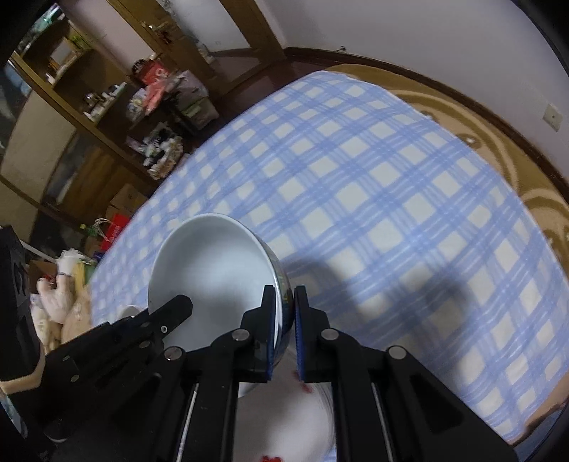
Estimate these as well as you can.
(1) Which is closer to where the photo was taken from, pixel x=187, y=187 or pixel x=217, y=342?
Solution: Pixel x=217, y=342.
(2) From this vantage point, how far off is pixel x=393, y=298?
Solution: 18.1 centimeters.
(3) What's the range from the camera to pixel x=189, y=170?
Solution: 41.0 centimeters.
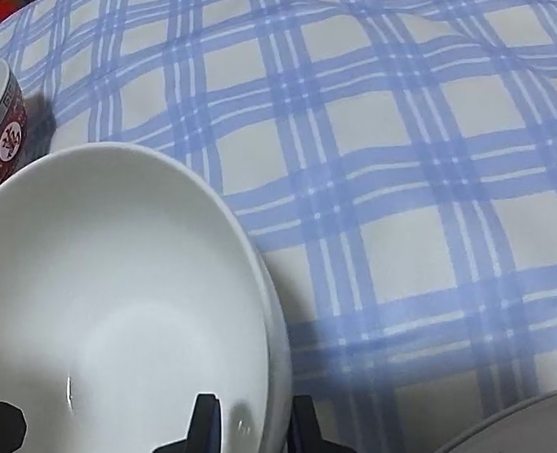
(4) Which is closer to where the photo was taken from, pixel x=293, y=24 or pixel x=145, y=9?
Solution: Pixel x=293, y=24.
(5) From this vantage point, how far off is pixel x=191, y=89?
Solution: 21.3 centimeters.
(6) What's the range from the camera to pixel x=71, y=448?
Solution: 14.6 centimeters.
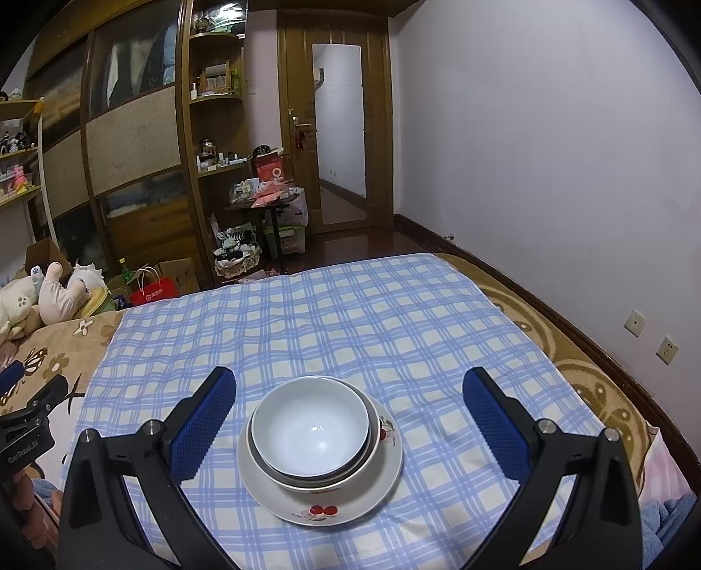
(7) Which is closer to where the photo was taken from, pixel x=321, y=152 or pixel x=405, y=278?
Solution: Pixel x=405, y=278.
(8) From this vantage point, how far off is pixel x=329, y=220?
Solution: 228.5 centimeters.
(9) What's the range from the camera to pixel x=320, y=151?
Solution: 199.4 centimeters.
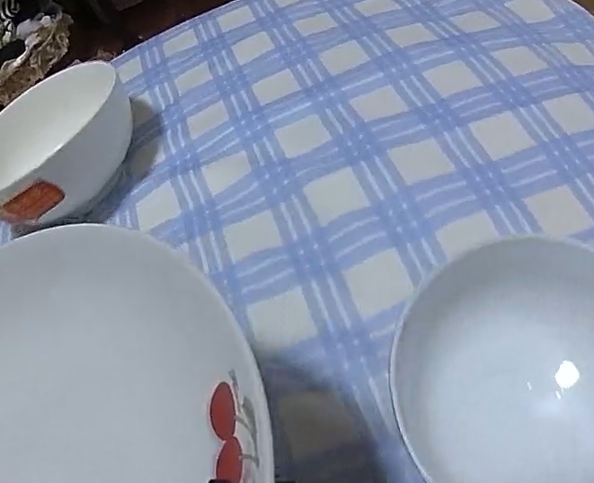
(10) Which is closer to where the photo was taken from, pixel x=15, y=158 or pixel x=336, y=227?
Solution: Pixel x=336, y=227.
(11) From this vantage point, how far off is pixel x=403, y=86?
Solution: 33.3 centimeters.
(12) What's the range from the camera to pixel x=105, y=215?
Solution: 35.3 centimeters.
